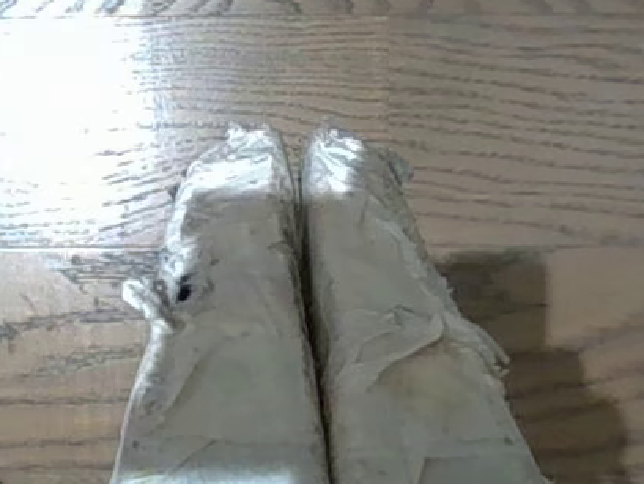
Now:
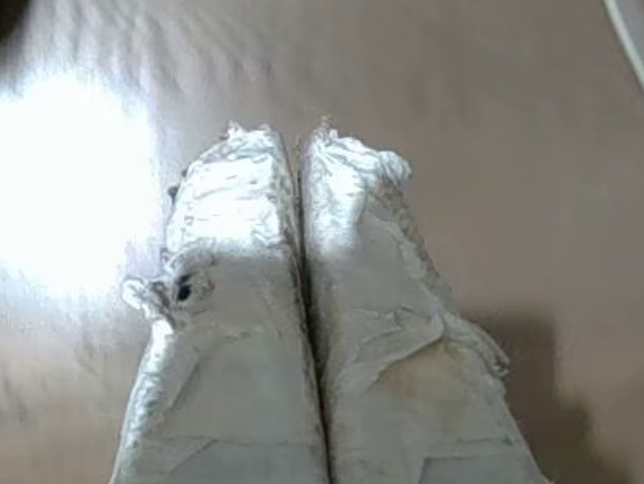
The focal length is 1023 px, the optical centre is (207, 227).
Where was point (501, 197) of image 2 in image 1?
[511, 106]
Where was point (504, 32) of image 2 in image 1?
out of view
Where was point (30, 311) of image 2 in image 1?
[15, 225]
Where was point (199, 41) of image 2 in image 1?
out of view
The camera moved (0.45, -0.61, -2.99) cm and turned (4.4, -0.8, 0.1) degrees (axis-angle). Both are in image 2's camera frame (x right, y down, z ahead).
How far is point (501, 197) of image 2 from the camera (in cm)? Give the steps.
In image 1: (511, 106)
Lens distortion: small
With the camera's turn undone = (511, 106) rotated by (-4.4, 0.8, -0.1) degrees = (525, 184)
Parallax in x = 525 - 501 = 24 px
Pixels from centre = 525 - 207 = 318 px
Depth = (focal length * move right - pixels from centre * move ahead) / parallax = (1023 * 0.45 - 318 * (-2.99)) / 24 = (460.35 - (-950.82)) / 24 = 1411.17 / 24 = 58.8 cm
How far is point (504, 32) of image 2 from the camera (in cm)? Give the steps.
In image 1: out of view, so can't triangulate
Depth by eye ~ 59.9 cm
